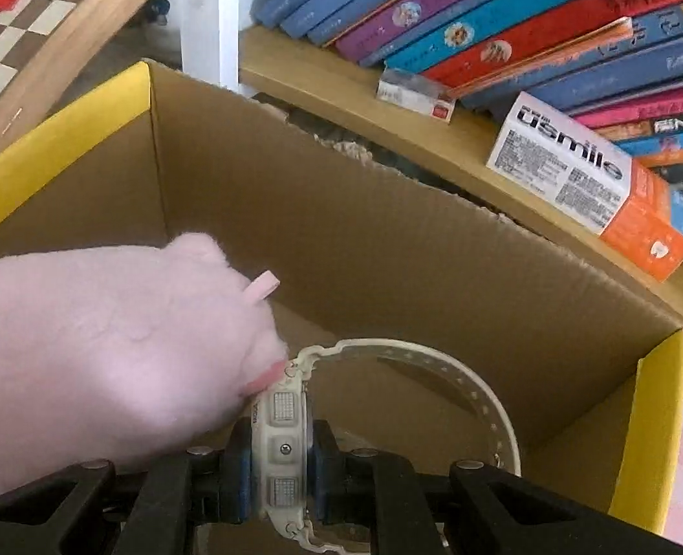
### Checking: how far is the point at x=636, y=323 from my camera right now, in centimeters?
~14.4 centimeters

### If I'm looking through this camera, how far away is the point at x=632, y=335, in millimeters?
~147 millimeters

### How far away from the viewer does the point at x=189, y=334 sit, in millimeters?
~115 millimeters

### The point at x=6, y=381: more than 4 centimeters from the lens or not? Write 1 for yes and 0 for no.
1

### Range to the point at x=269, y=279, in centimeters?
~14.0 centimeters

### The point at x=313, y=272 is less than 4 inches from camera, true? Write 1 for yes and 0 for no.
0

